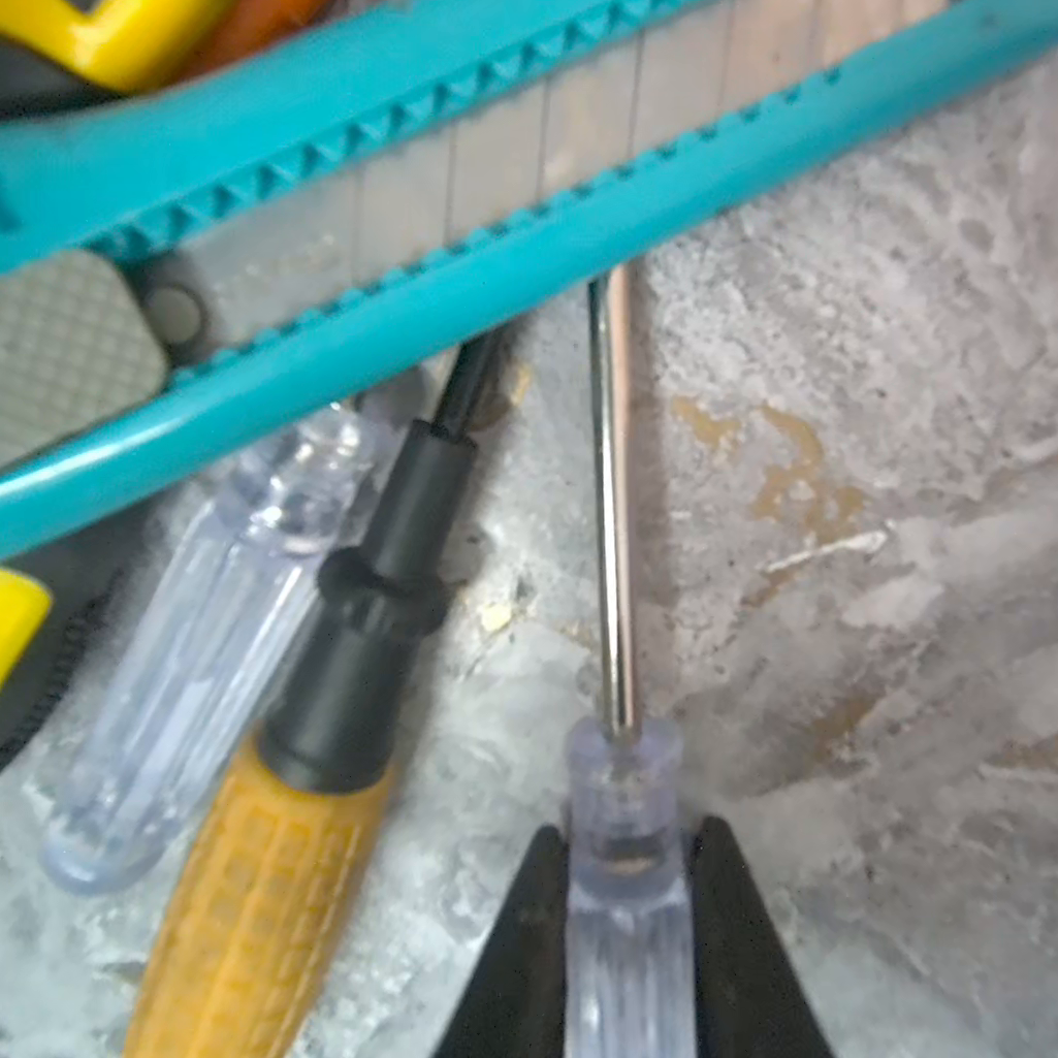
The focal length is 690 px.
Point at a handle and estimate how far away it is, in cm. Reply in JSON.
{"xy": [280, 856], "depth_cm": 8.5}
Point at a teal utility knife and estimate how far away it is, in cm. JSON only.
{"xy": [527, 121], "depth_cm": 6.9}
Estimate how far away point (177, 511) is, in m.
0.099
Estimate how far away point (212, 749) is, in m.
0.098
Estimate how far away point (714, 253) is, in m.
0.084
